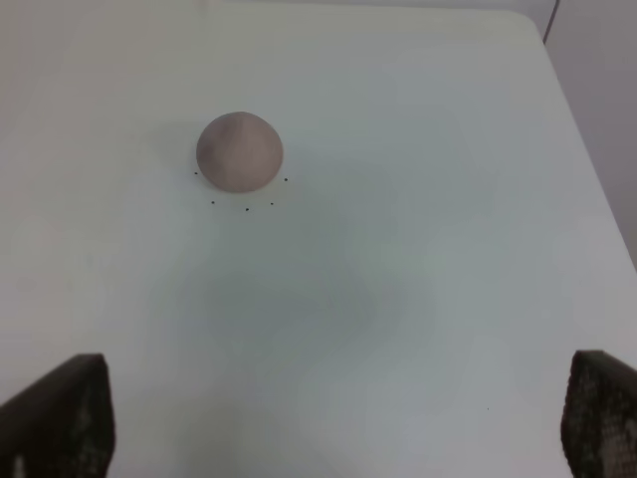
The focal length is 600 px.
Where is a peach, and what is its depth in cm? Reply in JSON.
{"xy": [239, 149], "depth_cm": 46.0}
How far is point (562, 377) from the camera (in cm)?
39.5
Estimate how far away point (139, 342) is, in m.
0.412
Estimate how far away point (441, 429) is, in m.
0.373
